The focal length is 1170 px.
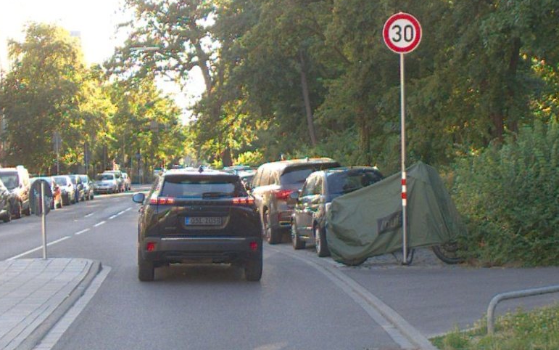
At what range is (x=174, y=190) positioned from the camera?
15.9m

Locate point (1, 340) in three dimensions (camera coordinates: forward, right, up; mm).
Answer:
(10652, -2545, -1444)

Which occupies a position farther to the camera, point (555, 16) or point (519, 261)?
point (555, 16)

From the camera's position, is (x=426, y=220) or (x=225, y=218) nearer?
(x=225, y=218)

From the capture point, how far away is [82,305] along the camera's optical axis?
13795mm

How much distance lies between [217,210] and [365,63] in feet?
58.8

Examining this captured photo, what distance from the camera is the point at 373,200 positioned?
61.4 ft

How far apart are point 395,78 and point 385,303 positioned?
58.2 ft

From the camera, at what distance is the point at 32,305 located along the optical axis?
13.6 metres

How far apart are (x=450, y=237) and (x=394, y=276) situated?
1932 millimetres

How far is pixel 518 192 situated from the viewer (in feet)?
58.3

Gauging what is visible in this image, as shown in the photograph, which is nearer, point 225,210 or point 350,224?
point 225,210

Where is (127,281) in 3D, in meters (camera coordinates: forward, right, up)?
(16.67, -2.17, -1.44)

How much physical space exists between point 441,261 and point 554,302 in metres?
6.83

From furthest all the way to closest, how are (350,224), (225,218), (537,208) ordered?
1. (350,224)
2. (537,208)
3. (225,218)

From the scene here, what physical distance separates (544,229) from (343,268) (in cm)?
316

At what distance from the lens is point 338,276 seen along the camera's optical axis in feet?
58.0

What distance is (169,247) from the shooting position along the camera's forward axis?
1569 cm

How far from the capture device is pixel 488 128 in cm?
2627

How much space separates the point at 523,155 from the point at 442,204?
1.47m

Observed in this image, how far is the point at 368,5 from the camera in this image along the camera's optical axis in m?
26.5

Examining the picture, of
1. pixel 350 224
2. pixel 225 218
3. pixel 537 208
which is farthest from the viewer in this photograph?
pixel 350 224

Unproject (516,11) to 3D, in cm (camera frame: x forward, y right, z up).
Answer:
(1828, 369, 241)
